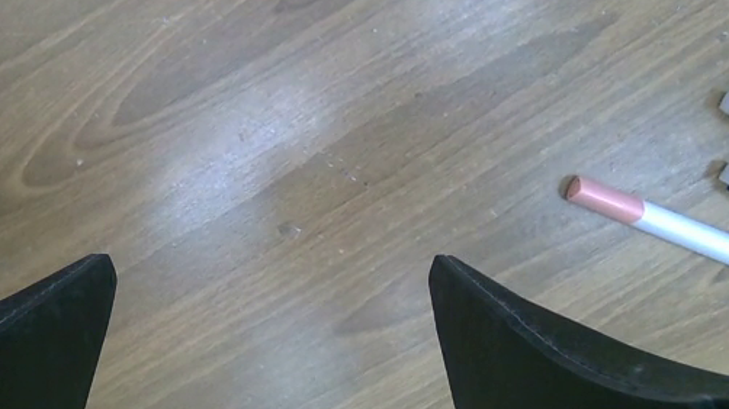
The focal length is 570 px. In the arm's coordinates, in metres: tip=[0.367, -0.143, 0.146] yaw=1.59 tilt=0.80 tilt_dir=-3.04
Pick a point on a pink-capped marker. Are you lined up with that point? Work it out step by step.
Pink-capped marker: pixel (721, 247)
Going straight down, the gripper lands at: (305, 216)
Offset right in the picture ≈ 0.188 m
Offset up in the picture ≈ -0.013 m
Picture right, in the arm's axes = (cos(yaw), sin(yaw)) = (cos(1.59), sin(1.59)) = (-0.019, 1.000)
Picture up, in the arm's axes = (-sin(yaw), cos(yaw)) = (-1.000, -0.019)
Move = offset right × picture right + offset up × picture up = 0.188 × (-0.019, 1.000) + (-0.013) × (-1.000, -0.019) = (0.009, 0.188) m
Target = tip + move = (0.367, -0.143) + (0.009, 0.188) = (0.376, 0.045) m
Distance to move = √(0.009² + 0.188²) = 0.188 m
Lined up (within 0.02 m)? 0.188 ≥ 0.02, so no
